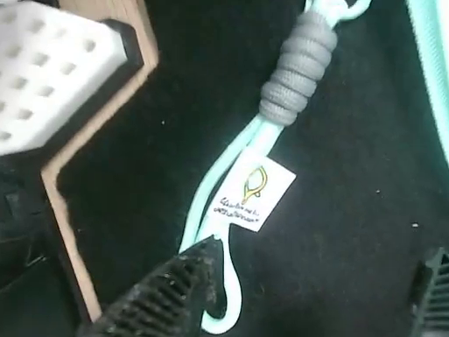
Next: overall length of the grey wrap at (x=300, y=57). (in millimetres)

39

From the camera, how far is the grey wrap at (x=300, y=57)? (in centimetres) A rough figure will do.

14

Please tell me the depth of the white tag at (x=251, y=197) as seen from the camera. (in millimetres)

159

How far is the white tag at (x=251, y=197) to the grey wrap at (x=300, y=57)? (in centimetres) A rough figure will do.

6

